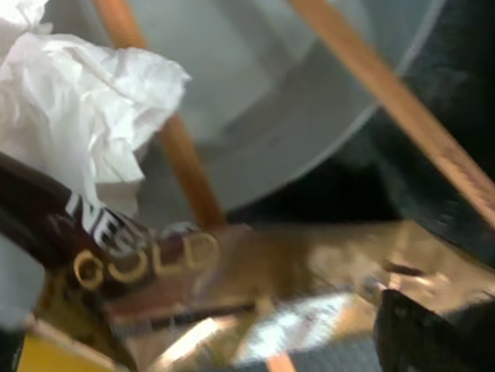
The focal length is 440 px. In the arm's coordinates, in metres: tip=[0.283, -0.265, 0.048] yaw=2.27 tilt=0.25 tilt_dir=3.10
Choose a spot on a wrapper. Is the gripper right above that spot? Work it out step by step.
Wrapper: at (181, 299)
Spot straight below the gripper: (197, 315)
Offset right in the image ≈ -0.004 m
Offset up in the image ≈ 0.009 m
Image right, in the arm's axes = (cos(yaw), sin(yaw)) = (cos(2.27), sin(2.27)) = (-0.644, 0.765)
Image up, in the arm's axes = (-sin(yaw), cos(yaw)) = (-0.765, -0.644)
Move = offset right × image right + offset up × image up = -0.004 × (-0.644, 0.765) + 0.009 × (-0.765, -0.644) = (-0.004, -0.009) m
Target = tip + move = (0.283, -0.265) + (-0.004, -0.009) = (0.279, -0.274) m
Length of the move = √((-0.004)² + (-0.009)²) = 0.010 m
Lined up (within 0.02 m)? 0.010 < 0.02, so yes
